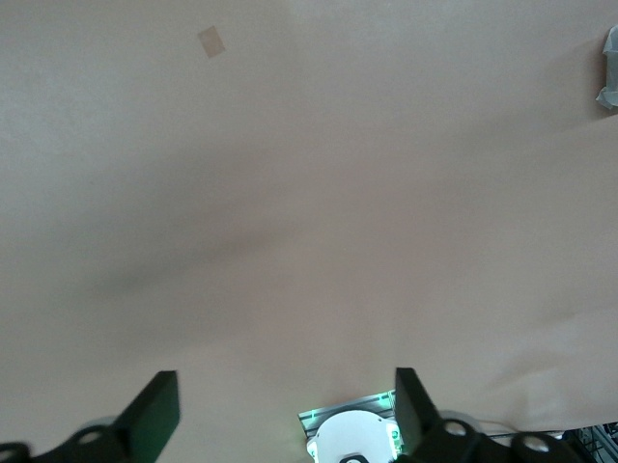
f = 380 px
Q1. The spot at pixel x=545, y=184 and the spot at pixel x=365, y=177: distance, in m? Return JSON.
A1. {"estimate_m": 0.27}

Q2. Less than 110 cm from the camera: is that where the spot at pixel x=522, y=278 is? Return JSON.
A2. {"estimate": true}

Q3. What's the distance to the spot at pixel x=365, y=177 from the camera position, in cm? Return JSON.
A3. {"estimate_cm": 53}

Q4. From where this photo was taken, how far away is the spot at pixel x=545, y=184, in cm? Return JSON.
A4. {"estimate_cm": 55}

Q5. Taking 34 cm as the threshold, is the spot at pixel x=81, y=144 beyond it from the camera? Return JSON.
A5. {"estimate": true}

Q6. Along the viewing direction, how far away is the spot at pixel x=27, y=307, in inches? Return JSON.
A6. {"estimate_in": 23}

